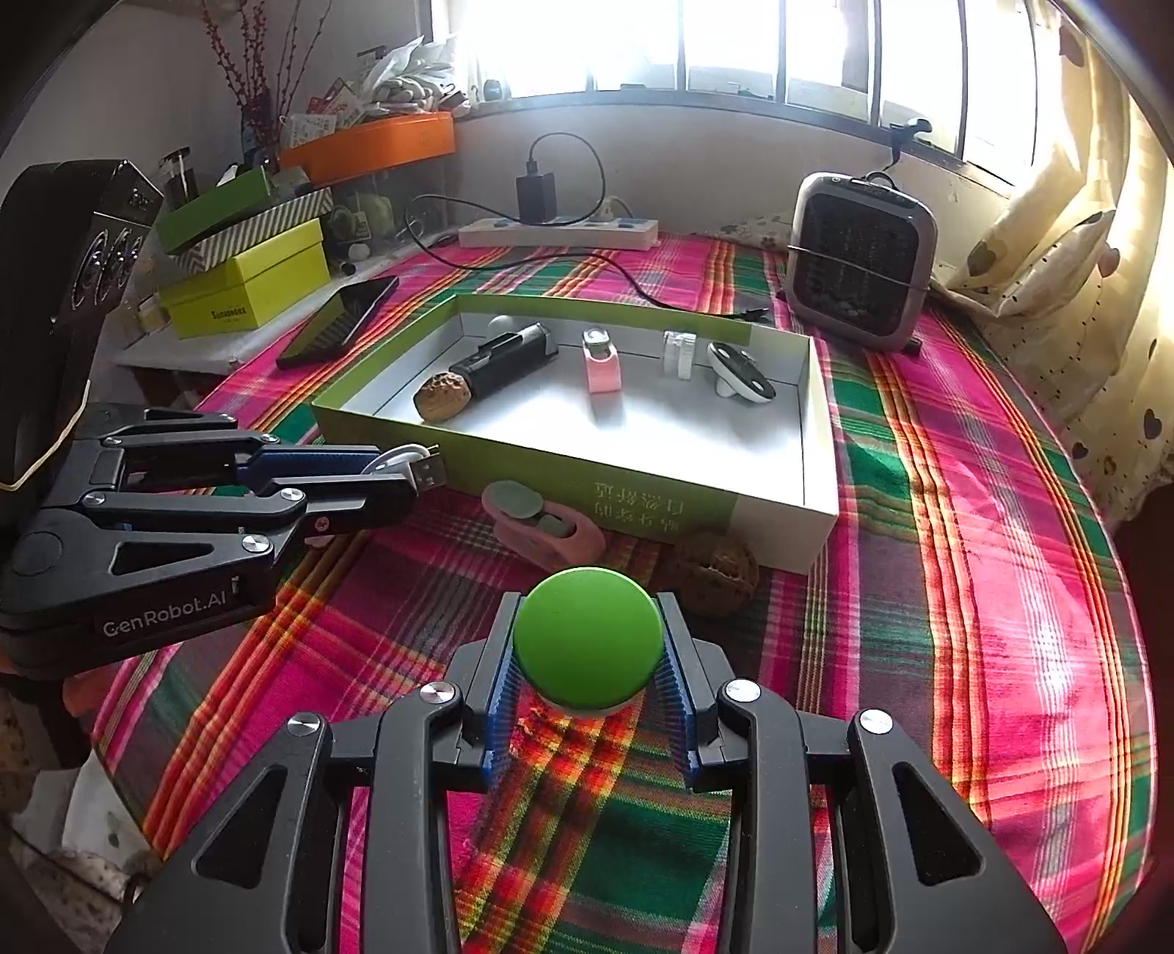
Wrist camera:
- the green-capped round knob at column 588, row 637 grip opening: 32 millimetres
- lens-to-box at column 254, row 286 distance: 379 millimetres
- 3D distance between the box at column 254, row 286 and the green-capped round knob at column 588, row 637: 546 millimetres
